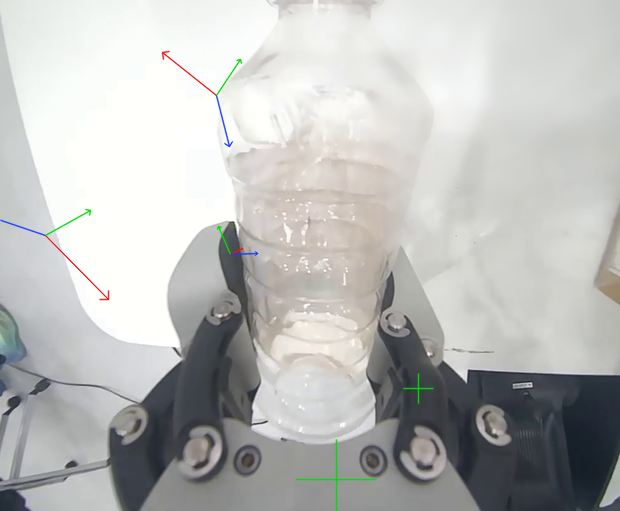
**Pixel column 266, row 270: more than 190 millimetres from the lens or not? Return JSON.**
{"value": false}

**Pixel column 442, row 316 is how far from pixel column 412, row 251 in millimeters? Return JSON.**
{"value_mm": 58}

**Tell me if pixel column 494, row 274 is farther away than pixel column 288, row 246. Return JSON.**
{"value": true}

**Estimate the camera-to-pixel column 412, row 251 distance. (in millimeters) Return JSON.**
{"value_mm": 209}

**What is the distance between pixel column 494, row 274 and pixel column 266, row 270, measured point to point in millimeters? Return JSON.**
{"value_mm": 180}

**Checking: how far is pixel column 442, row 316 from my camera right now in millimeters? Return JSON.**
{"value_mm": 222}

